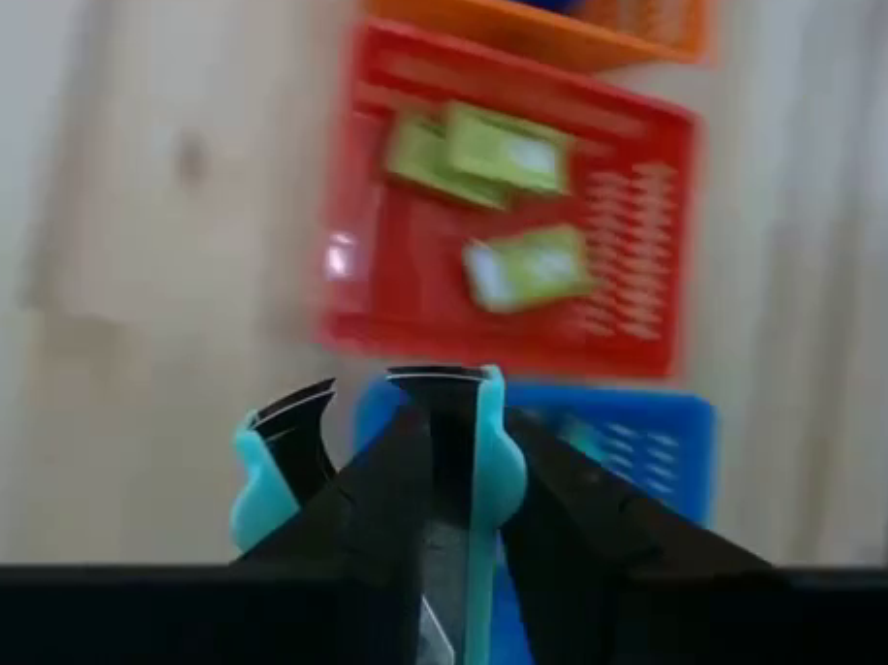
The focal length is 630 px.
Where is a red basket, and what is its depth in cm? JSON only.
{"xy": [402, 311], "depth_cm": 30.5}
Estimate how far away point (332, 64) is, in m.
0.310
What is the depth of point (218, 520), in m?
0.281
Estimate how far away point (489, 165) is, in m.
0.284
